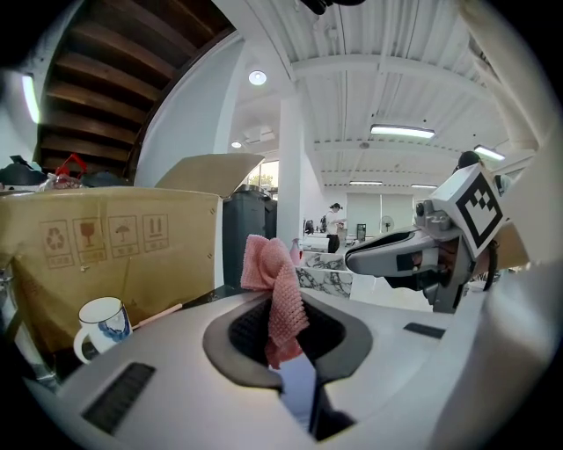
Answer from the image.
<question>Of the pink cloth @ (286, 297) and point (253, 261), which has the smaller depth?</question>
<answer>the pink cloth @ (286, 297)</answer>
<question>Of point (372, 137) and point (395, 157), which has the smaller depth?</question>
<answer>point (372, 137)</answer>
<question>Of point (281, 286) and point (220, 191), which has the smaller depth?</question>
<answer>point (281, 286)</answer>
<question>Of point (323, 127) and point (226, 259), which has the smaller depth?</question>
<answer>point (226, 259)</answer>
